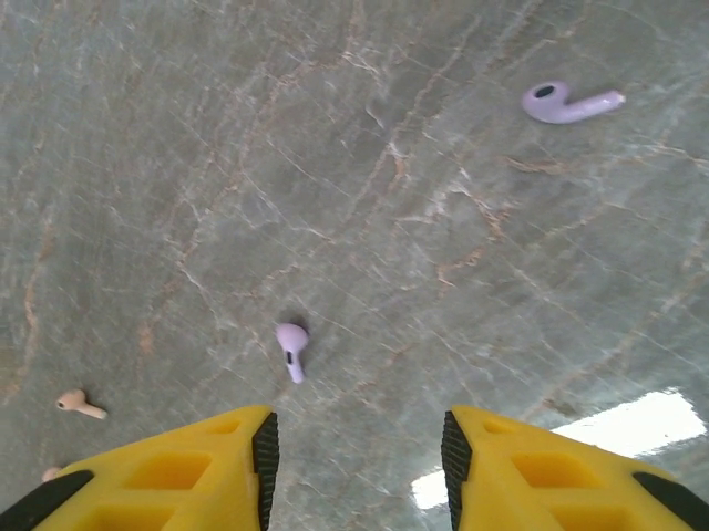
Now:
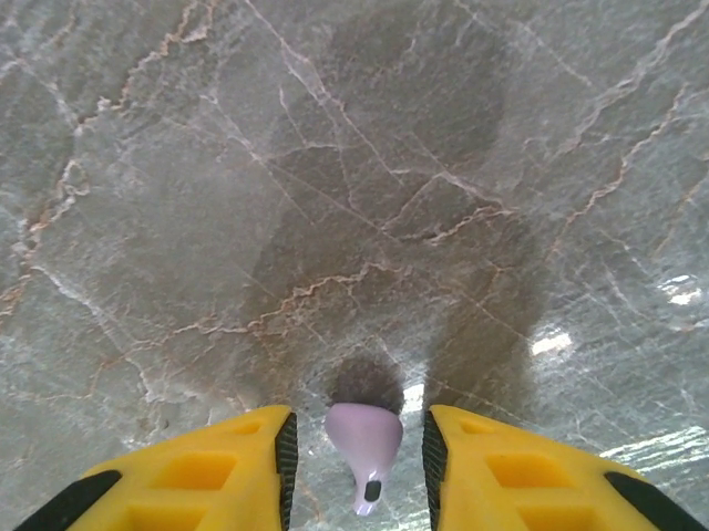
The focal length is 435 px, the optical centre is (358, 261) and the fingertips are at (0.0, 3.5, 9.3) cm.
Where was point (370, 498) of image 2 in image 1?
[289, 361]
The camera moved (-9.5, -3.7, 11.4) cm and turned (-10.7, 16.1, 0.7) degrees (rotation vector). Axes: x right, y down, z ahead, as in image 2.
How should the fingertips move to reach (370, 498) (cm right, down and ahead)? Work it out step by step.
Same point in image 1: (289, 361)
Lens distortion: small
Corrected for the turn = (289, 361) rotated by (10.7, -16.1, -0.7) degrees = (158, 284)
Parallax in y = 284 - 498 = -214 px
Pixels from centre = 284 - 261 = 23 px
Depth = (focal length * move down - pixels from centre * move ahead) / parallax = (435 * (-3.7) - 23 * 11.4) / (-214) = (-1609.5 - 262.2) / (-214) = -1871.7 / (-214) = 8.7 cm
Right of the camera = (x - centre x) * depth / focal length = (370 - 358) * 8.7 / 435 = 0.2 cm
Down from the camera = (y - centre y) * depth / focal length = (498 - 261) * 8.7 / 435 = 4.7 cm
From the fingertips = (right, down, depth) - fingertips = (0.2, 4.7, 8.7) - (0.0, 3.5, 9.3) = (0.2, 1.2, -0.6) cm
If I closed now, would that point be between the fingertips? yes
